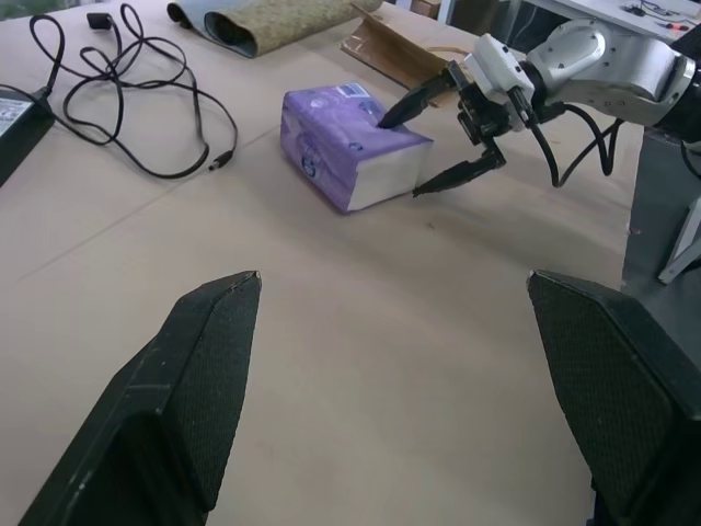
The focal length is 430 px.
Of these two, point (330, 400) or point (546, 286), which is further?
point (330, 400)

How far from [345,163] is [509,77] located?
145 millimetres

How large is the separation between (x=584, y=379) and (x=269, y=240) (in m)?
0.300

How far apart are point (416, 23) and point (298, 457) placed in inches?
31.26

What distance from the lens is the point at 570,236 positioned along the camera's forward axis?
0.429 m

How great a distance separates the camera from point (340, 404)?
0.264 meters

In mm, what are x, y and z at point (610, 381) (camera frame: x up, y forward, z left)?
(-19, 69, -42)

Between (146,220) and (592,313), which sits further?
(146,220)

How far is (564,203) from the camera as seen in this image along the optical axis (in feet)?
1.532

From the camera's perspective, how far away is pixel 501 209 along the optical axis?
1.440 ft

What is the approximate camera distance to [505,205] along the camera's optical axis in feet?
1.459

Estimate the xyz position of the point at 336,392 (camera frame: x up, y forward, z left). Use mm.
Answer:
(-80, 269, 9)

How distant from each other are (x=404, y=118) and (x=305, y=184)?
0.110 m

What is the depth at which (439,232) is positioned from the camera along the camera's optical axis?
15.72 inches

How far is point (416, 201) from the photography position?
1.398 feet

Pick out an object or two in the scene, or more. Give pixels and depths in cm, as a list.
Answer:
- pack (344, 148): 35.6 cm

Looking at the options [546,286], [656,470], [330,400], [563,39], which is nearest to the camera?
[656,470]

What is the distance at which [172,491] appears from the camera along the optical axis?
63mm
